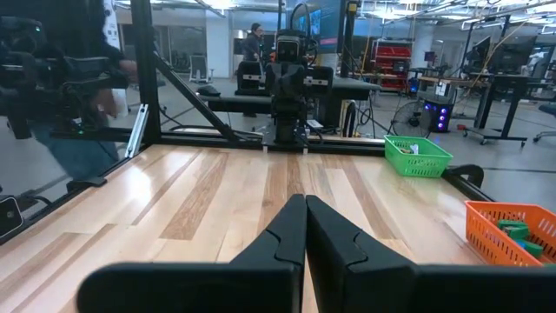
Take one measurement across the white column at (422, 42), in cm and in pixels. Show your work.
Actual size ≈ 66.5 cm
Edge pixels: (419, 66), (425, 25)
Apparent size = √((425 − 419)² + (66 − 25)²) = 41 px
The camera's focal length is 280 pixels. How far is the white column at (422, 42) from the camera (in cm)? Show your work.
Depth = focal length × actual size / apparent size = 280 × 66.5 / 41 = 454.1 cm
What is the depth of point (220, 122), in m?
0.75
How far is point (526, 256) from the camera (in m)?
0.30
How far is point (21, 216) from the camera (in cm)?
38.2
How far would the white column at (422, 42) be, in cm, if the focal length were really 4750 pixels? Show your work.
Depth = focal length × actual size / apparent size = 4750 × 66.5 / 41 = 7704.3 cm
